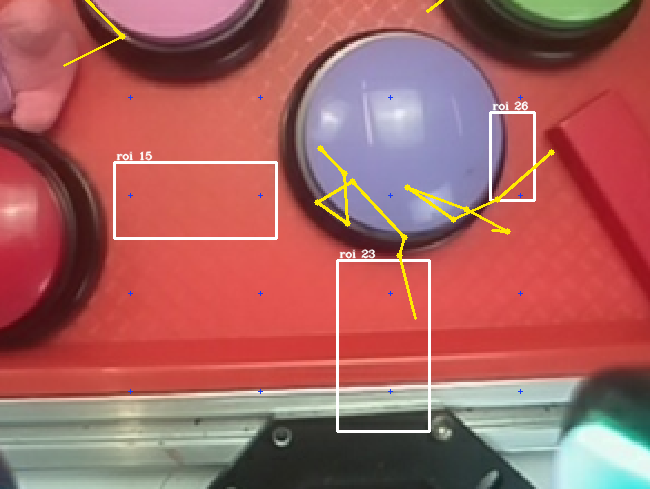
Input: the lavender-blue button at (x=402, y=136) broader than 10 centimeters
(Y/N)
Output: N
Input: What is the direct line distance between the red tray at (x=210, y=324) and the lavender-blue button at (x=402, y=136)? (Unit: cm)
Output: 10.3 centimeters
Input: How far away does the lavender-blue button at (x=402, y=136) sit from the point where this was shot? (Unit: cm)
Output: 25.6 centimeters
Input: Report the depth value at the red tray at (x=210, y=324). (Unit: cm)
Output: 28.2 centimeters
